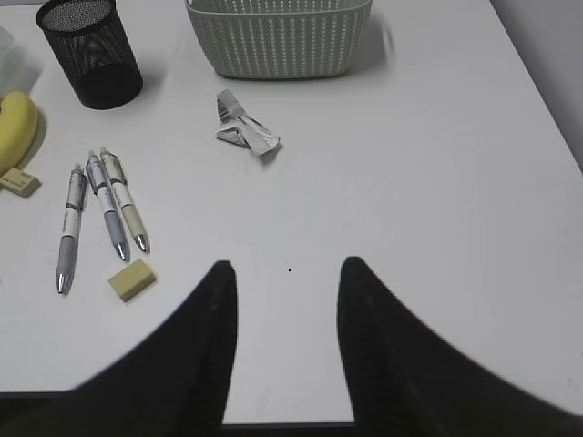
Relative to my fingers, the banana is on my left.
Relative to the jaws, the side-to-side position of the pen holder near (84, 29) is 7 inches left.
Seen from the gripper's frame, the fingertips reach the basket near (251, 38) by moving 1 inch left, 1 inch up and 15 inches forward.
Along the gripper's pointing direction, the pen holder near (84, 29) lies ahead of the fingertips by 14 inches.
